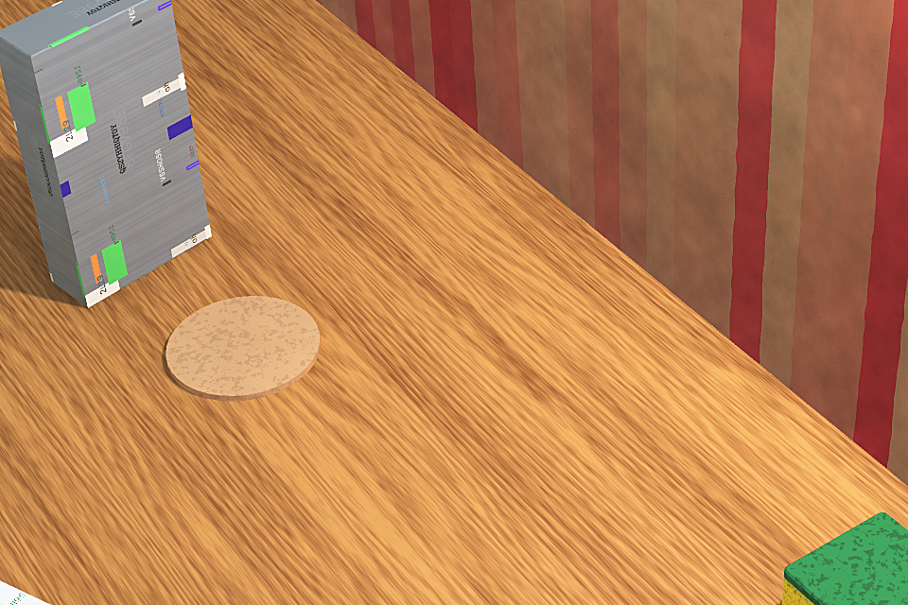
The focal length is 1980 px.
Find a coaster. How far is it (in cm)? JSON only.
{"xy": [243, 348], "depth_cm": 113.3}
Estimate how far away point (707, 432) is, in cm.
106.2
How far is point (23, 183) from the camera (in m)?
1.281
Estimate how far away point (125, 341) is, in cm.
115.0
